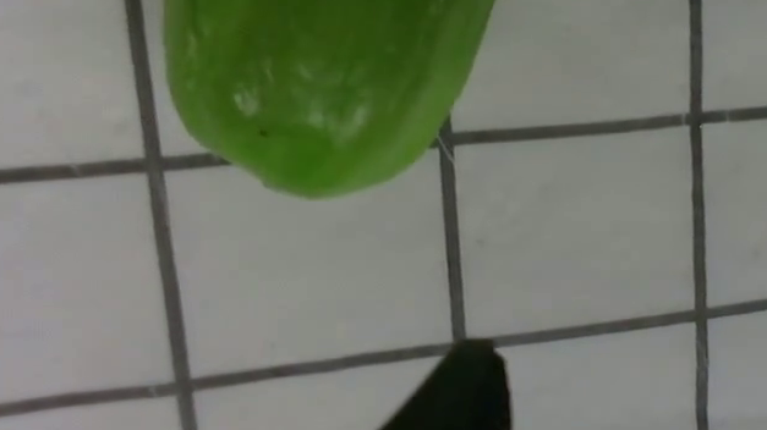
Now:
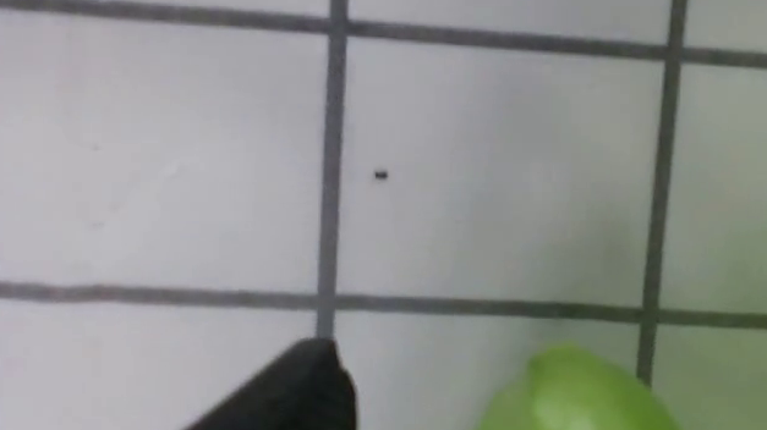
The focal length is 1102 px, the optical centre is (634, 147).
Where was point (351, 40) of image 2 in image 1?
out of view
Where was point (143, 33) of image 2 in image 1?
out of view
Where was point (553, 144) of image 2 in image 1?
out of view
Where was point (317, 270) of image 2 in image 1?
out of view
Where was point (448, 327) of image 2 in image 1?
out of view
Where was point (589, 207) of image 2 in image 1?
out of view
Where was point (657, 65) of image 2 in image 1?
out of view
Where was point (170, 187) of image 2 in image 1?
out of view
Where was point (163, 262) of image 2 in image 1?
out of view
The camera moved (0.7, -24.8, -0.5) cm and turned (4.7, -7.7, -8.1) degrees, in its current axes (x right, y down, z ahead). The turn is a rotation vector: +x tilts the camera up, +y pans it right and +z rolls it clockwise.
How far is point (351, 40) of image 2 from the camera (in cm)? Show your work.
Same point in image 1: out of view, so can't triangulate
Estimated depth ≈ 15.5 cm
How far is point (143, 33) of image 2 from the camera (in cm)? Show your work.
Same point in image 1: out of view, so can't triangulate
Estimated depth ≈ 15.2 cm
